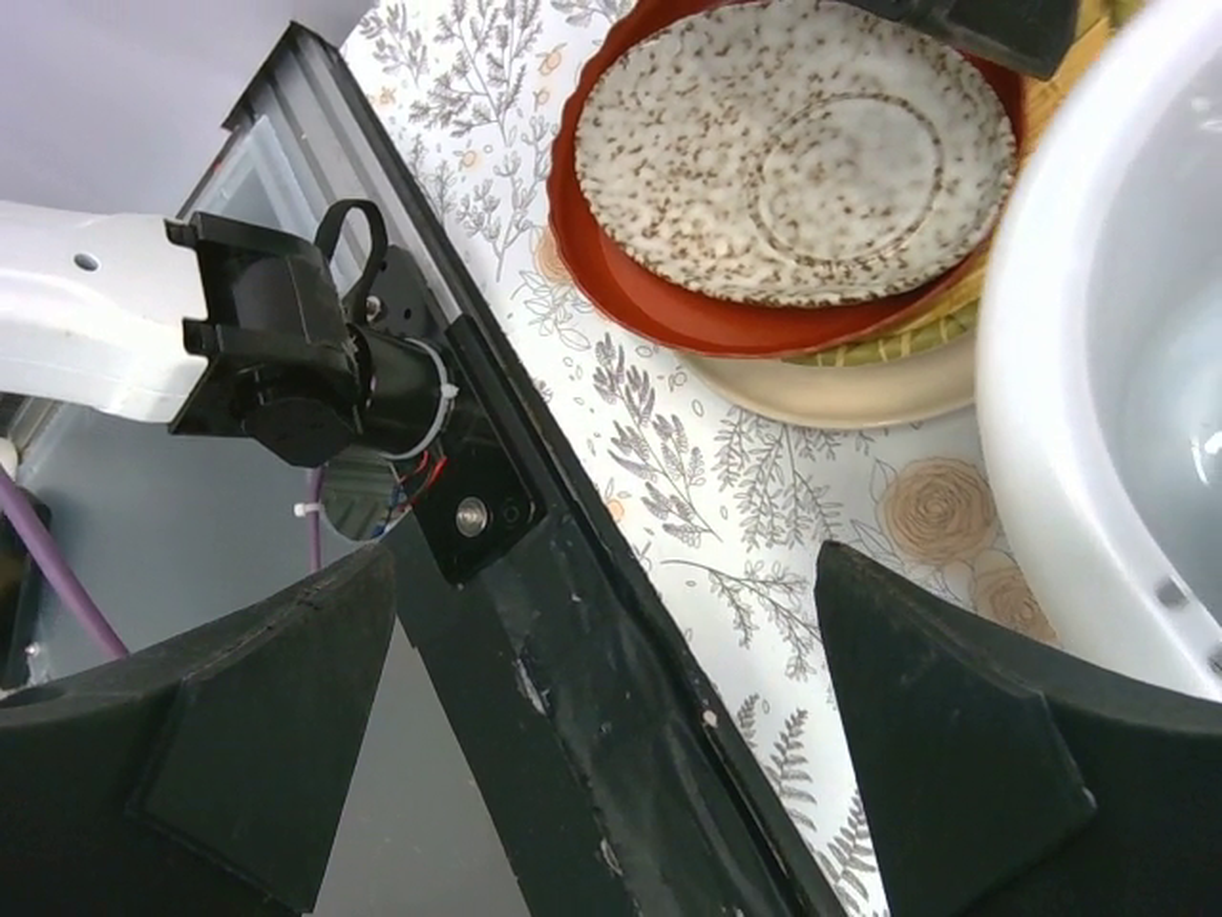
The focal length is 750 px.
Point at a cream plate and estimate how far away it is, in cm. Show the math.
Position in the image: (787, 151)
Opposite edges: (577, 153), (1014, 153)
Apparent size = 1014 - 577 = 437 px
Actual size ≈ 16.6 cm
Depth = focal length * actual size / apparent size = 750 * 16.6 / 437 = 28.5 cm
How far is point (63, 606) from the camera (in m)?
0.618
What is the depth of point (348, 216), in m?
0.468
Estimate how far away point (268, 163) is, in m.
0.529
